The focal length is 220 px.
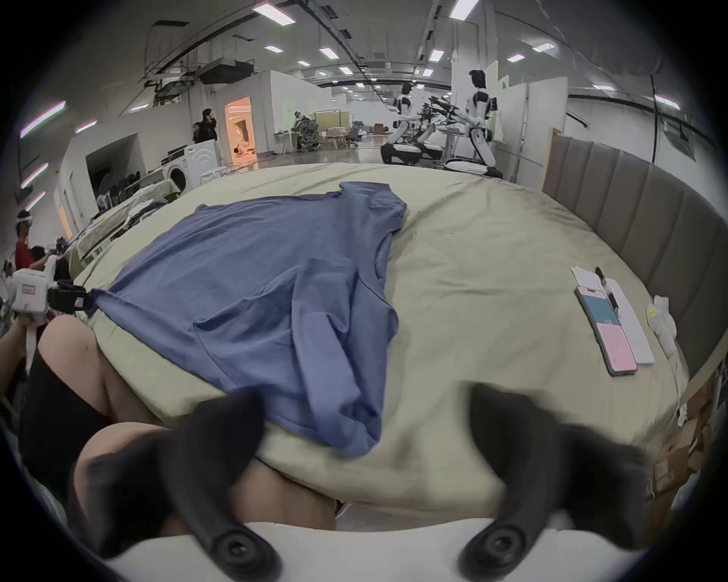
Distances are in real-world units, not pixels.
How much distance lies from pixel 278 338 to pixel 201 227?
0.418m

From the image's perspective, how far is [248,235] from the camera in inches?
13.85

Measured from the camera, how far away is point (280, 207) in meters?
0.464

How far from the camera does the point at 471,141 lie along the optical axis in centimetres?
194.1

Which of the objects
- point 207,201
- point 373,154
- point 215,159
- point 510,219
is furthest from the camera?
point 373,154

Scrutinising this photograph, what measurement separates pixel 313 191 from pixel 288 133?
24.463 feet

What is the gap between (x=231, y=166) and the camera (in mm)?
5460

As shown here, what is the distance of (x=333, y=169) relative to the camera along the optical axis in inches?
32.28

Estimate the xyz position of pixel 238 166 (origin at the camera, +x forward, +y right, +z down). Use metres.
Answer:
(5.115, -3.799, -3.767)

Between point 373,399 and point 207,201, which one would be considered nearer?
point 373,399

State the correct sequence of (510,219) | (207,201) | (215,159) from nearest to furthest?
1. (510,219)
2. (207,201)
3. (215,159)

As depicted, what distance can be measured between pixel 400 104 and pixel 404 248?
3.908 metres

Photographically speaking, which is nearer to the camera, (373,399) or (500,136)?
(373,399)

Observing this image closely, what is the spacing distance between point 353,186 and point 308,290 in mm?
403

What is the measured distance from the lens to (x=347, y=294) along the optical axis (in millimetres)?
200

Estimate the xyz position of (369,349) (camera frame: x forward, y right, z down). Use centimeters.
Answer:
(16.6, 0.4, 4.6)

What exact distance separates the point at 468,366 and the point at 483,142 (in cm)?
274.8

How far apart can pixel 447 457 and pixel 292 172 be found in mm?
1023

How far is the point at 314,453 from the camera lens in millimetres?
120

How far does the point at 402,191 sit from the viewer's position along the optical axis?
546mm

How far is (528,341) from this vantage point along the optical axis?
0.183 metres

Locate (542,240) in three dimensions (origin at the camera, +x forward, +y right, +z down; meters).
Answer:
(0.359, 0.390, -0.111)

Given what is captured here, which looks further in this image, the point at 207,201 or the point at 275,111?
the point at 275,111
